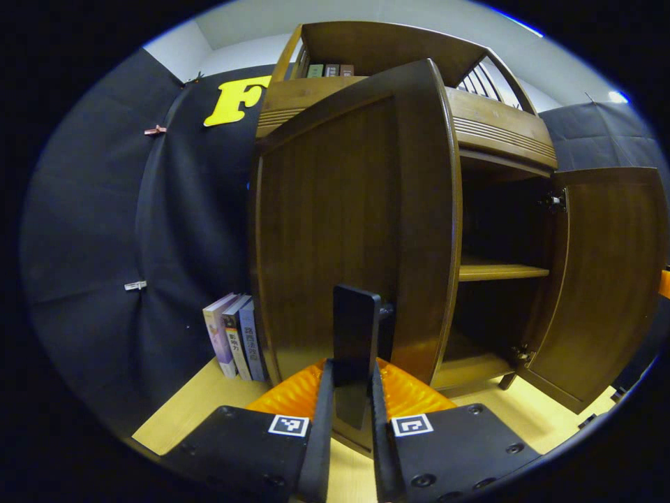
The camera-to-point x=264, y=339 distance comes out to thirteen inches.
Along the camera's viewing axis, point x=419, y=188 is five inches out.
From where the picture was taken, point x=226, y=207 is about twenty-eight inches away.
